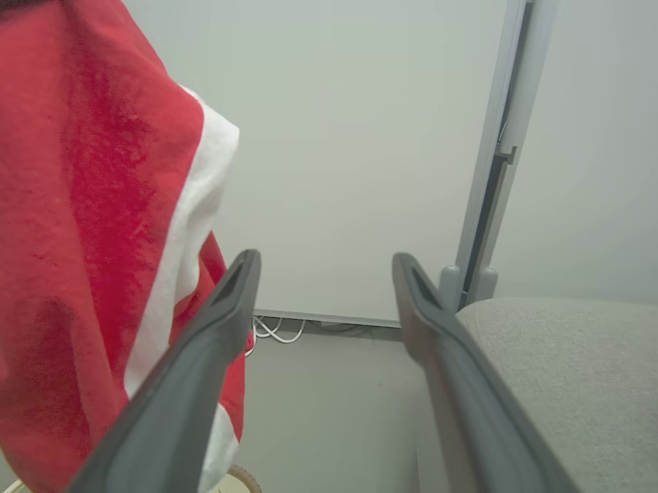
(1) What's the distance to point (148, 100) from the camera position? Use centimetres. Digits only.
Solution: 12.6
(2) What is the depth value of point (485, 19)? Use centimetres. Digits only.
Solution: 53.8
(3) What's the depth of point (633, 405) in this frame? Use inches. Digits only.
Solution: 10.5
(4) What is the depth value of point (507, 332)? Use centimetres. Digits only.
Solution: 37.9
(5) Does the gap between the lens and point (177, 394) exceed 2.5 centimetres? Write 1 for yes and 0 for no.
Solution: 1
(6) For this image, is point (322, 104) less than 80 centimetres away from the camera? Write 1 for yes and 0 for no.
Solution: 1
